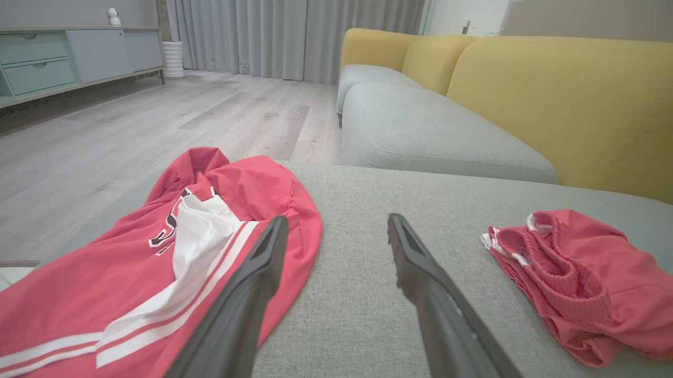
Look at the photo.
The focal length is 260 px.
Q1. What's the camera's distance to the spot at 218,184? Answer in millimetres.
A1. It's roughly 274 millimetres from the lens.

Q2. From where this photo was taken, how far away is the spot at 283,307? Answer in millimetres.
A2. The camera is 200 millimetres from the spot at 283,307.

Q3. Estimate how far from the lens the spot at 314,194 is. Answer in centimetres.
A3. About 35.2 centimetres from the camera.

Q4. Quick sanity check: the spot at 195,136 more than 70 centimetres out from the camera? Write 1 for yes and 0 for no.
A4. 1

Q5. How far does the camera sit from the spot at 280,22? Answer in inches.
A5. 123.6 inches.

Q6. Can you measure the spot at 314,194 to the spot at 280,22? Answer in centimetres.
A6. That's roughly 362.0 centimetres.

